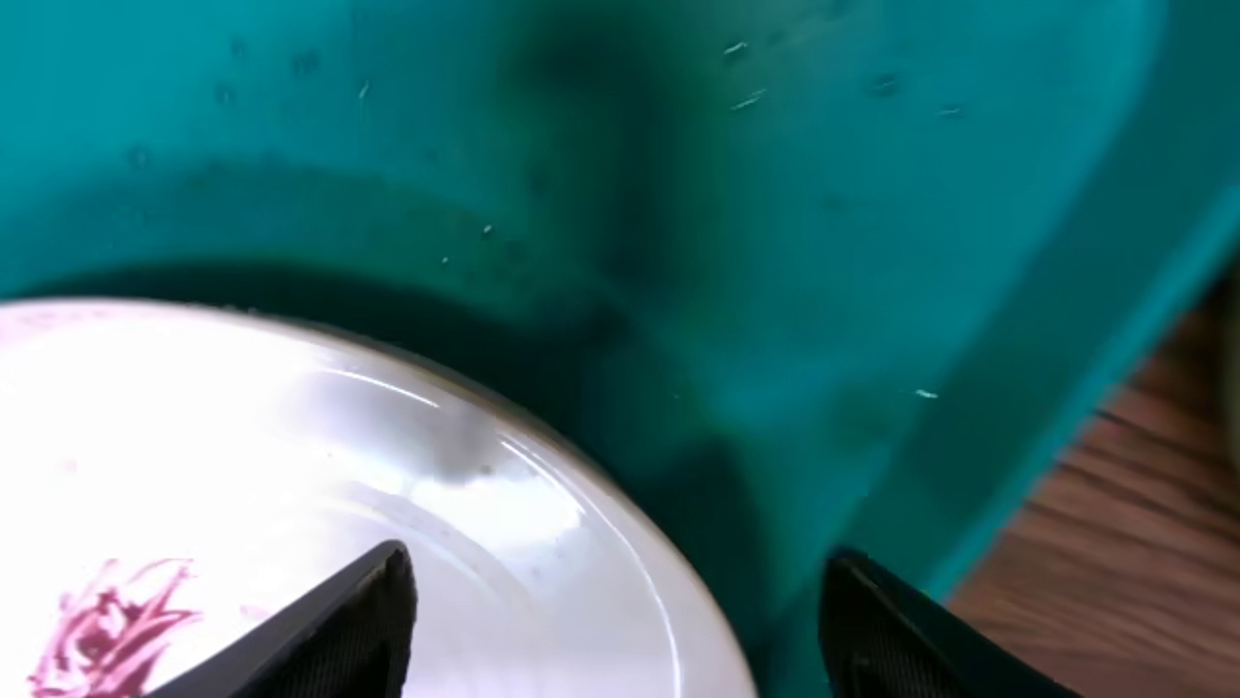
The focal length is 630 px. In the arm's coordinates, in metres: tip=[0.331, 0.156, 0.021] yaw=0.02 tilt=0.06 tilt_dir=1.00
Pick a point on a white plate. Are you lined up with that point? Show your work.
White plate: at (229, 446)
Going straight down, the gripper lands at: (611, 526)
Offset right in the picture ≈ -0.066 m
Offset up in the picture ≈ 0.012 m
Picture right, in the arm's axes = (cos(yaw), sin(yaw)) = (cos(0.02), sin(0.02)) = (1.000, 0.020)
Picture up, in the arm's axes = (-sin(yaw), cos(yaw)) = (-0.020, 1.000)
Move = offset right · picture right + offset up · picture up = -0.066 · (1.000, 0.020) + 0.012 · (-0.020, 1.000) = (-0.066, 0.011) m
Target = tip + move = (0.331, 0.156) + (-0.066, 0.011) = (0.265, 0.167) m
Length of the move = √((-0.066)² + 0.011²) = 0.067 m
Lined up (within 0.02 m)? 0.067 ≥ 0.02, so no
